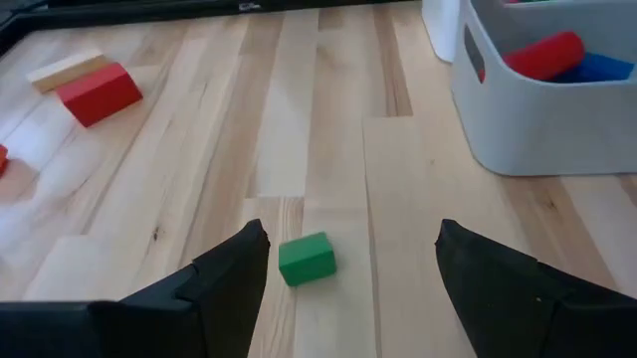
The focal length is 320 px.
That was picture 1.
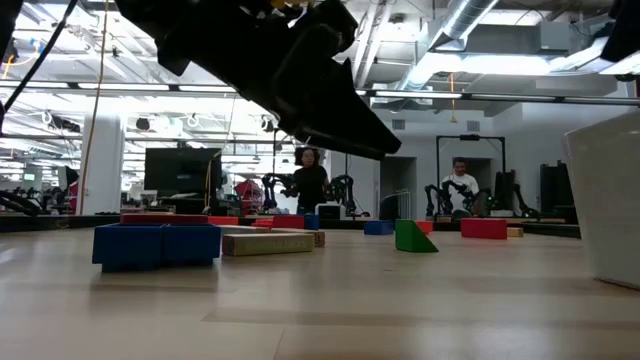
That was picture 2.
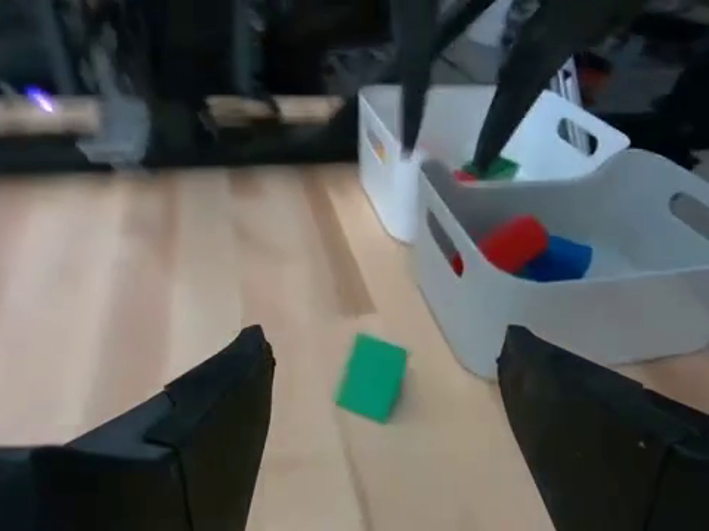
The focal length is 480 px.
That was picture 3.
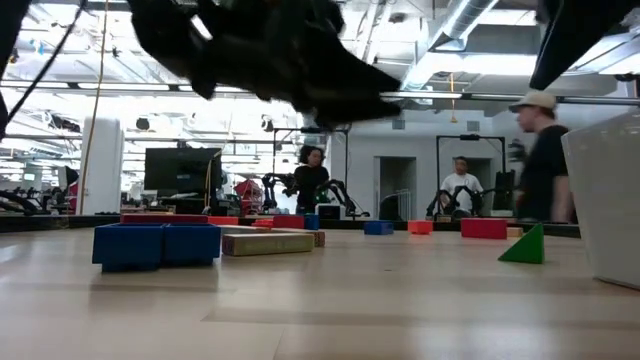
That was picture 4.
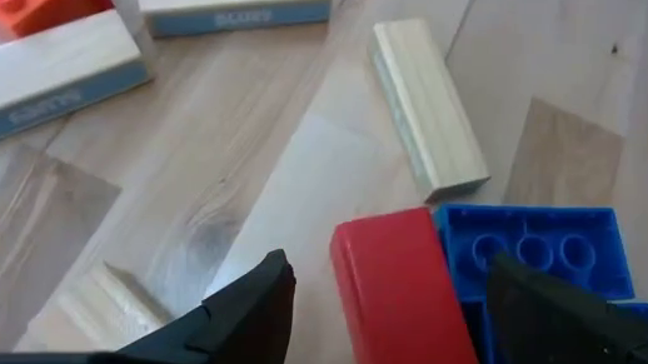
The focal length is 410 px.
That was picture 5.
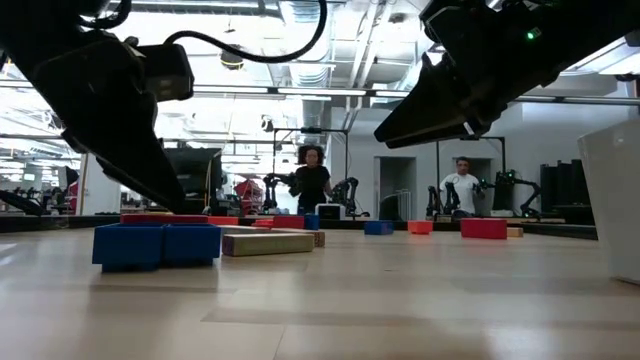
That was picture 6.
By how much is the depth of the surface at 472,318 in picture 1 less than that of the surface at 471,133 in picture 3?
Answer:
39.8 cm
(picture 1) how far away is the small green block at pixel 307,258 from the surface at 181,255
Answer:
9.1 cm
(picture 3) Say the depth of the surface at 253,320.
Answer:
30.5 cm
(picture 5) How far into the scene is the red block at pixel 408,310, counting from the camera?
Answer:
11.1 cm
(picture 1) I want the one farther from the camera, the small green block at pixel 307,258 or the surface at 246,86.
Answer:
the surface at 246,86
